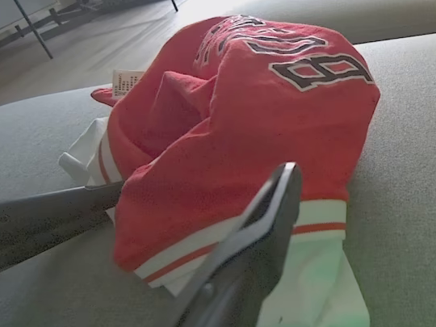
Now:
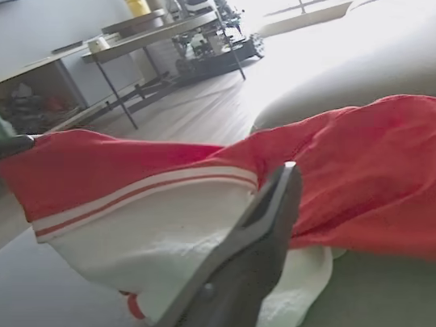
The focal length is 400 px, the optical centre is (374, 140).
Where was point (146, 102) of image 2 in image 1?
[63, 29]
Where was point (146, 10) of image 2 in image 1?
out of view
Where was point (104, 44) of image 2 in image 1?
out of view
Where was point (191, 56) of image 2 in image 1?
out of view
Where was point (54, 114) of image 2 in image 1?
out of view
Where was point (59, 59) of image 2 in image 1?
out of view
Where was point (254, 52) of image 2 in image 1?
out of view
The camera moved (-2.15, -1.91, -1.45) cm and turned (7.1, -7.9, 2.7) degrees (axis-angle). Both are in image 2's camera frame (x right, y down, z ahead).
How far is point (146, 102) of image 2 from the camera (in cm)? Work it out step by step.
Match in image 1: (63, 29)
Lens distortion: too large to triangulate
Depth by eye ≈ 275.1 cm
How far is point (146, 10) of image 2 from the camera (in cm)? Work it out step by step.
Match in image 1: out of view, so can't triangulate
Depth by eye ≈ 299.5 cm
